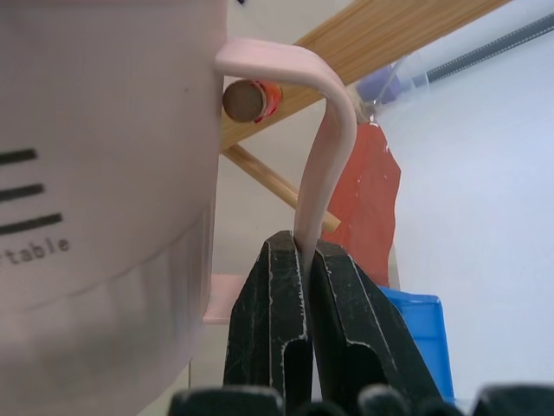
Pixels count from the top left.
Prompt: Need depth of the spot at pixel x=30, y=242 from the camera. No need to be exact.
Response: 6 cm

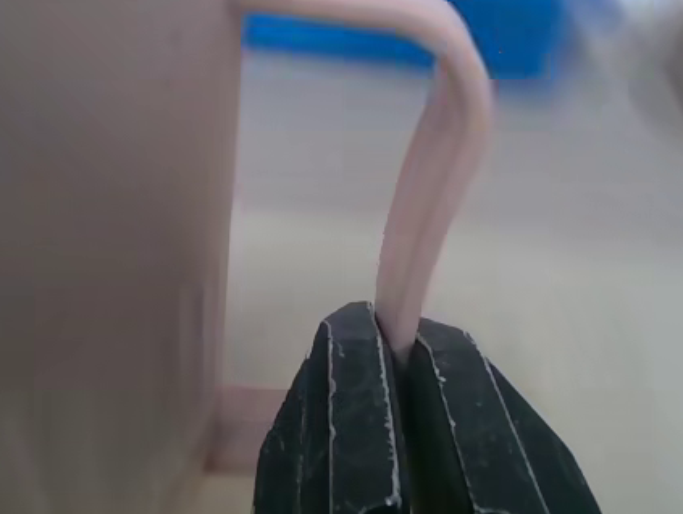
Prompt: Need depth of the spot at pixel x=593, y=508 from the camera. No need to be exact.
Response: 6 cm

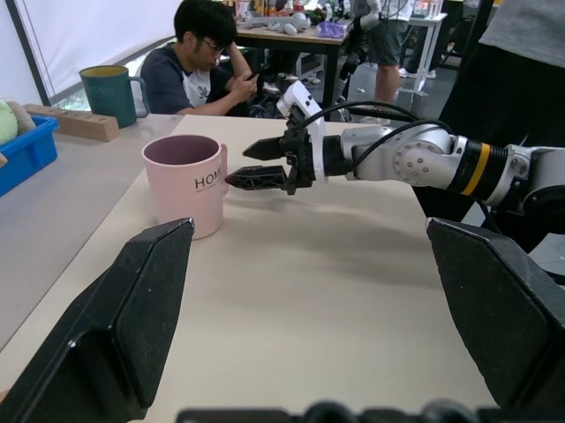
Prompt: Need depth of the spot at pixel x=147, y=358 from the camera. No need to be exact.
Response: 7 cm

